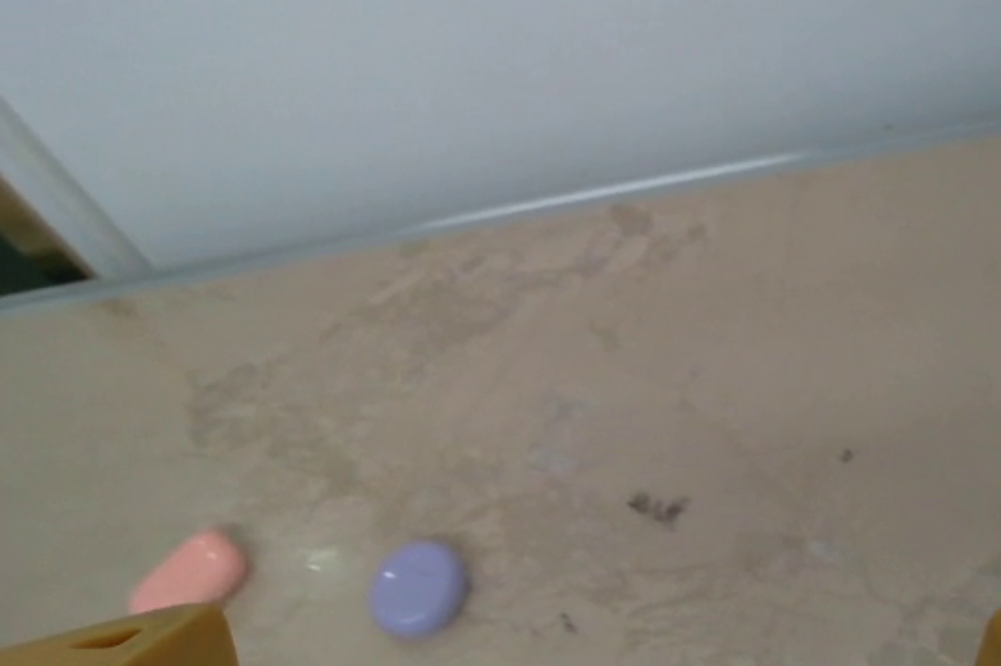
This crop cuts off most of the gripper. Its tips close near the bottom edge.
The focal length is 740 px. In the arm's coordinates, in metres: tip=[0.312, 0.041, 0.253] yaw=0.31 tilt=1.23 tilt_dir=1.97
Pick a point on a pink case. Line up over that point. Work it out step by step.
Pink case: pixel (202, 570)
Where the gripper would land: below the image
Gap right in the image ≈ -0.279 m
Gap up in the image ≈ 0.155 m
Image right, in the arm's axes = (cos(yaw), sin(yaw)) = (cos(0.31), sin(0.31)) = (0.952, 0.305)
Image up, in the arm's axes = (-sin(yaw), cos(yaw)) = (-0.305, 0.952)
Move = gap right · image right + gap up · image up = -0.279 · (0.952, 0.305) + 0.155 · (-0.305, 0.952) = (-0.313, 0.062) m
Goal = tip + move = (0.312, 0.041) + (-0.313, 0.062) = (-0.001, 0.103) m
Distance to move = √((-0.313)² + 0.062²) = 0.319 m
Lined up before moving (within 0.02 m)? 0.319 ≥ 0.02, so no
